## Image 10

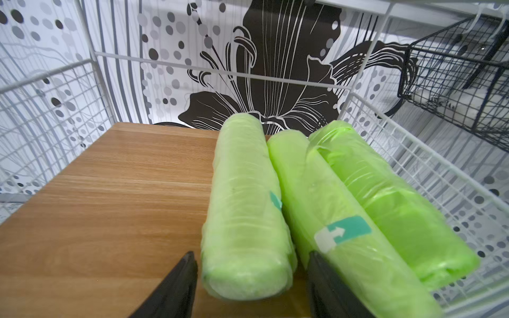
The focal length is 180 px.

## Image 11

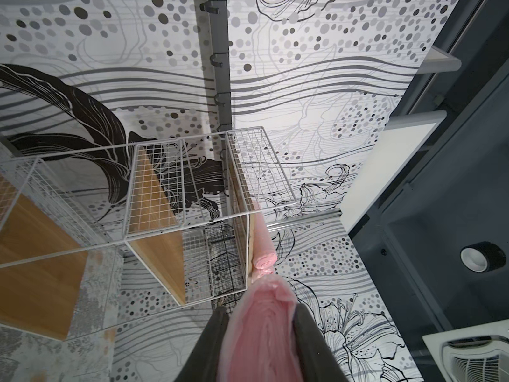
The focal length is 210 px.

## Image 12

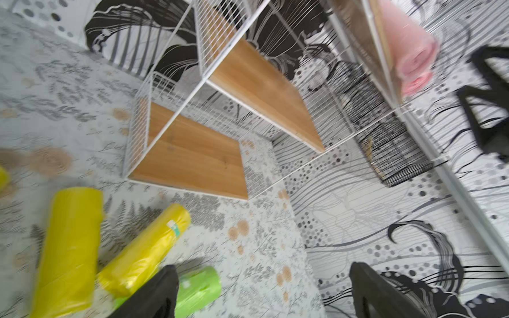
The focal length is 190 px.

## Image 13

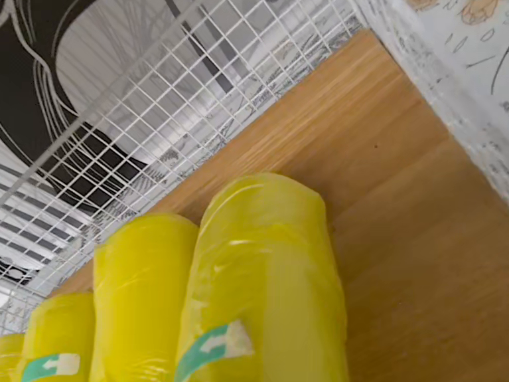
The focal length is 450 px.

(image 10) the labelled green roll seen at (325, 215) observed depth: 9.6 centimeters
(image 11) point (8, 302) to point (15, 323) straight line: 3.6 centimeters
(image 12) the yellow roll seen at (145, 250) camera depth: 27.3 centimeters
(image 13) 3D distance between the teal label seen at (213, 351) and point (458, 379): 8.1 centimeters
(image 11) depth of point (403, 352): 70.8 centimeters
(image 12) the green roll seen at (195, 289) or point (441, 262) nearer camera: the green roll seen at (195, 289)
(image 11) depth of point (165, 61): 40.9 centimeters
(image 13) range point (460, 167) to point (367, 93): 6.6 centimeters
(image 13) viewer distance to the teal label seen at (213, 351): 9.8 centimeters
